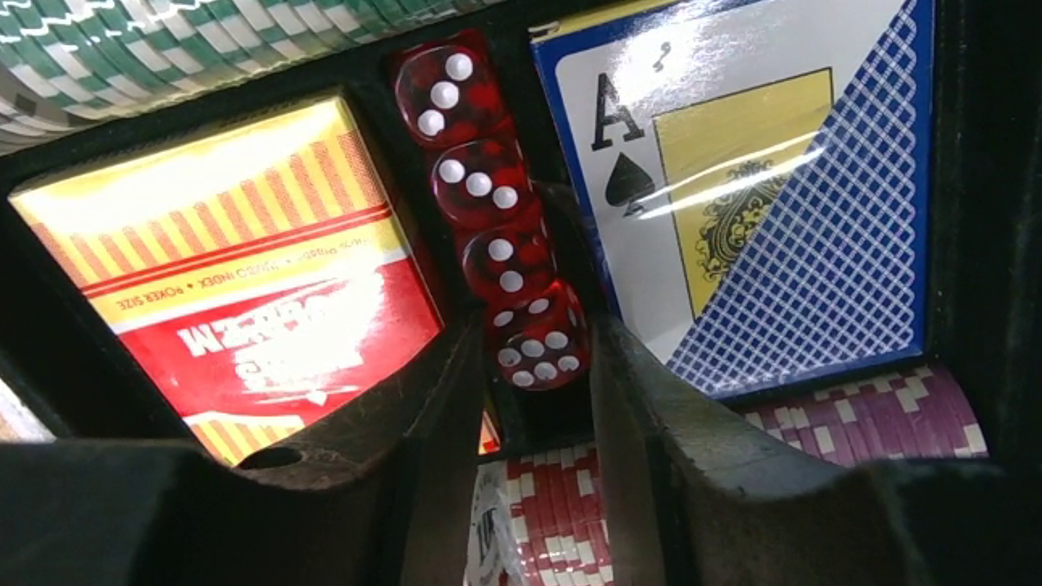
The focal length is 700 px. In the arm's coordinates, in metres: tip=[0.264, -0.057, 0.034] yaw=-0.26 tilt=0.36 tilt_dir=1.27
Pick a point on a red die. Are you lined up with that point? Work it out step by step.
Red die: at (447, 91)
Spot straight below the gripper: (529, 366)
Offset right in the image ≈ -0.013 m
Offset up in the image ≈ 0.060 m
Image right, in the arm's axes = (cos(yaw), sin(yaw)) = (cos(-0.26), sin(-0.26)) = (0.966, -0.257)
Image up, in the arm's axes = (-sin(yaw), cos(yaw)) = (0.257, 0.966)
Move = offset right × image right + offset up × image up = -0.013 × (0.966, -0.257) + 0.060 × (0.257, 0.966) = (0.003, 0.061) m
Goal = tip + move = (0.264, -0.057) + (0.003, 0.061) = (0.267, 0.004) m
Length of the move = √(0.003² + 0.061²) = 0.061 m
Lined up (within 0.02 m)? 0.061 ≥ 0.02, so no
